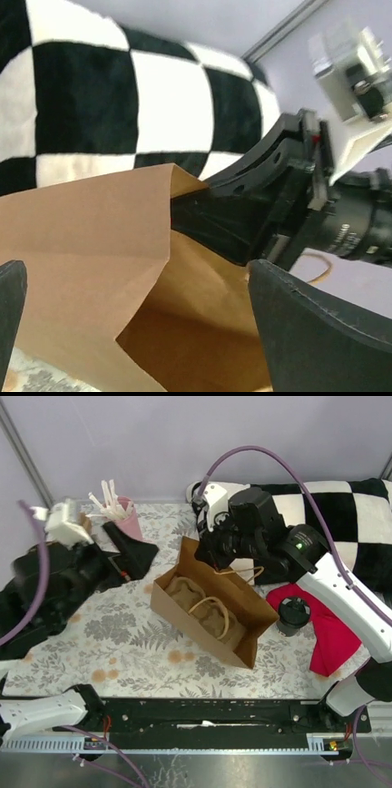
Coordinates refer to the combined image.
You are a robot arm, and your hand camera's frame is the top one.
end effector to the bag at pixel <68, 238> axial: 8.4 centimeters
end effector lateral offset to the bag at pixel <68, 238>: left by 5.3 centimeters
